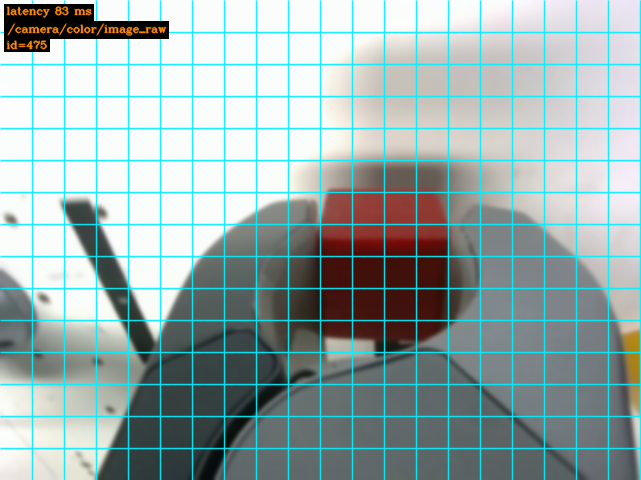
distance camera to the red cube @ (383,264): 11 cm
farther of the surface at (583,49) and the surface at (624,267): the surface at (624,267)
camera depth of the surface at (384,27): 18 cm
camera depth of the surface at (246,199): 23 cm
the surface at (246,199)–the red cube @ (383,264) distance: 14 cm
